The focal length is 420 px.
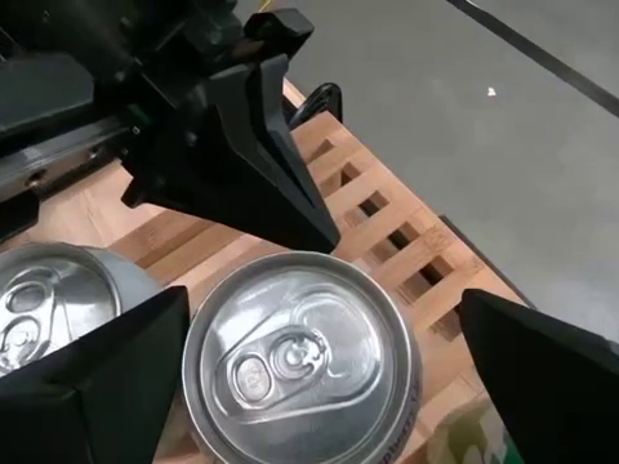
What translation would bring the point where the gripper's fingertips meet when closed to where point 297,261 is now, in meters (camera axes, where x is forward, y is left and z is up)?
(0.003, 0.011, 0.010)

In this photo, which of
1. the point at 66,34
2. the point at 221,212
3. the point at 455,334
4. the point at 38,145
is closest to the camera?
the point at 38,145

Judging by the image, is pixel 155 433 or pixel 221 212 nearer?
pixel 155 433

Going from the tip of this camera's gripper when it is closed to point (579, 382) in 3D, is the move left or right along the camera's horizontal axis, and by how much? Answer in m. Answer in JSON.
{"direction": "right", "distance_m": 0.037}

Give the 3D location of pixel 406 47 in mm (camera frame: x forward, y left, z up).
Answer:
(1707, -395, 754)

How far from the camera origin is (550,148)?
1450mm

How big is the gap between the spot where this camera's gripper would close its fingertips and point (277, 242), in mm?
61

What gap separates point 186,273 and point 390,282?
4.60 inches

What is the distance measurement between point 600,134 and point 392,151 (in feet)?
2.348

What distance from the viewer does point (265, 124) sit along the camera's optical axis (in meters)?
0.160

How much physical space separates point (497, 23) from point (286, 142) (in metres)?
1.933

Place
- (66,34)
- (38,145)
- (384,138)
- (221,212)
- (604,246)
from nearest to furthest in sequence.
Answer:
(38,145) → (66,34) → (221,212) → (604,246) → (384,138)

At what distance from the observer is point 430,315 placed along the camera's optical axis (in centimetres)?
22.4

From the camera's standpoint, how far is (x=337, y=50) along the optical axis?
1722mm

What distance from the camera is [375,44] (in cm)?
172.3

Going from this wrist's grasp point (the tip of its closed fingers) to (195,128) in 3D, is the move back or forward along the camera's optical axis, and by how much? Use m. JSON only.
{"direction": "forward", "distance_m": 0.021}

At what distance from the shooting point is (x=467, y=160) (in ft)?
4.754

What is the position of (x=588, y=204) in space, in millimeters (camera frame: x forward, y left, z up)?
(1350, -890, 88)

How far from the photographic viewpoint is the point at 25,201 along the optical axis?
5.10 inches

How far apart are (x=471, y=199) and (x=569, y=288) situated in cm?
38.4

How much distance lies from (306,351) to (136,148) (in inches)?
3.41

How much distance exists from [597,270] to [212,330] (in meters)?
1.448

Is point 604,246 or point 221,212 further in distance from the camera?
point 604,246

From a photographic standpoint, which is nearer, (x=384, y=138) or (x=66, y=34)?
(x=66, y=34)

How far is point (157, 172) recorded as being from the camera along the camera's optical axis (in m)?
0.145

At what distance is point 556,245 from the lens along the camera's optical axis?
129.4 centimetres

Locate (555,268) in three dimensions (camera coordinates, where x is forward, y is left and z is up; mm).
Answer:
(1261, -731, -110)
